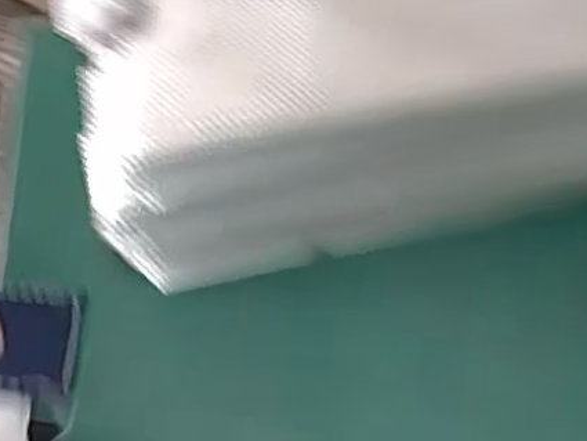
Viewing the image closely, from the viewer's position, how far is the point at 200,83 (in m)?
0.42

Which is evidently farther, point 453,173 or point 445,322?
point 445,322

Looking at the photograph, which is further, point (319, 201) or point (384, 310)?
point (384, 310)

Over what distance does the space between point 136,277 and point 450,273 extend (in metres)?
0.19

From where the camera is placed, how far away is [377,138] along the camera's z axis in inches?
16.38

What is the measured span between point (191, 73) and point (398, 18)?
110mm

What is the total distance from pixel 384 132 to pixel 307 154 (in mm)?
39

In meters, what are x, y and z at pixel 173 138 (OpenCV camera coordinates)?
(-0.059, -0.040, 0.406)

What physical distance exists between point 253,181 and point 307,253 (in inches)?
3.78

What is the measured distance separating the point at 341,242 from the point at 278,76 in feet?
0.44

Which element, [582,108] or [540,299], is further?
[540,299]

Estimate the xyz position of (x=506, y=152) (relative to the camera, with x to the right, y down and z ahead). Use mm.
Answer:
(113, -36, 455)

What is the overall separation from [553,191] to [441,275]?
8.2 centimetres

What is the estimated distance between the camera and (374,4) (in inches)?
17.16

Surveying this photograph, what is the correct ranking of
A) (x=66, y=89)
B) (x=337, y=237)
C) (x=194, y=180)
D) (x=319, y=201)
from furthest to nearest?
(x=66, y=89) > (x=337, y=237) > (x=319, y=201) > (x=194, y=180)

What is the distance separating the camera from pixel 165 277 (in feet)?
1.62

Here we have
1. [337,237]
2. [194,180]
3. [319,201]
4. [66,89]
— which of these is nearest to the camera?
[194,180]

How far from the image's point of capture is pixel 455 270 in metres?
0.52

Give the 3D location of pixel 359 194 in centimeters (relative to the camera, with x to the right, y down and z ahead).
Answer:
(3.6, -1.4, 46.0)

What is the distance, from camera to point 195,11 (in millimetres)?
441

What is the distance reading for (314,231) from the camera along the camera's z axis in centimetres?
49.2

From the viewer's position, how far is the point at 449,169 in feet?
1.54

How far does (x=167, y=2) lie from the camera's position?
450 mm
